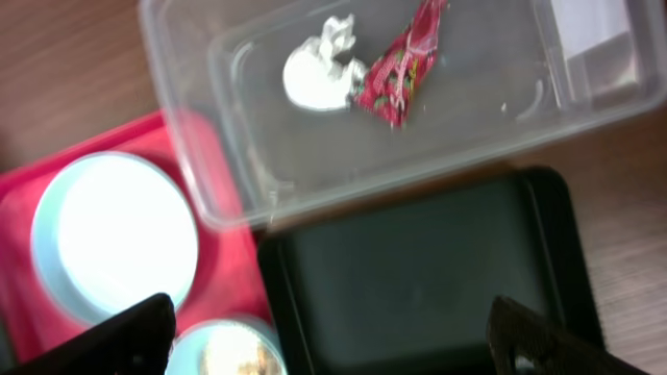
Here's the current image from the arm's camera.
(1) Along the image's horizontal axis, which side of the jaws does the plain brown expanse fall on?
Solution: Left
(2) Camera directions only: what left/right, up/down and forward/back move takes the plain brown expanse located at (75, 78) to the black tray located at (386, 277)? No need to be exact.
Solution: Right by 33 cm, down by 21 cm and back by 3 cm
